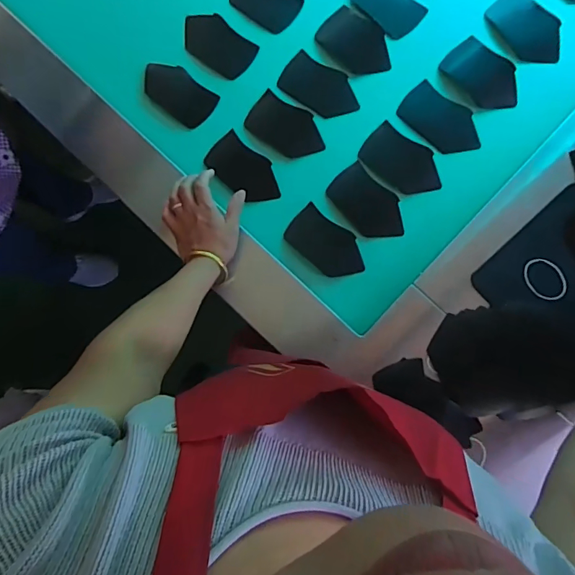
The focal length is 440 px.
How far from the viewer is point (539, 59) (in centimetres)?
67.6

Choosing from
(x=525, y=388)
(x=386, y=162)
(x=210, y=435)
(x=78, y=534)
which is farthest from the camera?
(x=386, y=162)

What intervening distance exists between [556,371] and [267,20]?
679mm

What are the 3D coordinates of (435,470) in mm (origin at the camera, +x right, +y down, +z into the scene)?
(95, 118, 285)

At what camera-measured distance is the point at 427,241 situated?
25.43 inches

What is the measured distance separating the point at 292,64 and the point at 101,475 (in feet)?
2.17

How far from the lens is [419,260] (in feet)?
2.11

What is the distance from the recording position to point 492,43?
67.3 centimetres

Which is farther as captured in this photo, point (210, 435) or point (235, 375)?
point (235, 375)

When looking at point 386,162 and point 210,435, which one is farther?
point 386,162

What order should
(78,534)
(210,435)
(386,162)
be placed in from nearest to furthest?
(78,534) < (210,435) < (386,162)

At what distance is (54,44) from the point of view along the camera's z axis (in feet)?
2.30

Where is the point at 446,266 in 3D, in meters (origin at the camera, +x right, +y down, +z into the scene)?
(0.228, -0.031, 0.634)

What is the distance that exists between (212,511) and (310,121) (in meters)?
0.59

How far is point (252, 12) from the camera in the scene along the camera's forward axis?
0.71 metres

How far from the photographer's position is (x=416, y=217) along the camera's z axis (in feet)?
2.16

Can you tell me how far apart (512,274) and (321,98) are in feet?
1.28

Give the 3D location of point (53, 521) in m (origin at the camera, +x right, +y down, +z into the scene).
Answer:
(-0.106, 0.106, 0.201)

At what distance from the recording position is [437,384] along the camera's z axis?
2.004 ft

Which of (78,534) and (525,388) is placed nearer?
(78,534)

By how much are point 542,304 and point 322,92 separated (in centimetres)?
45.1

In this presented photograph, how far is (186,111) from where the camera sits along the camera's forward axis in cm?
70.0
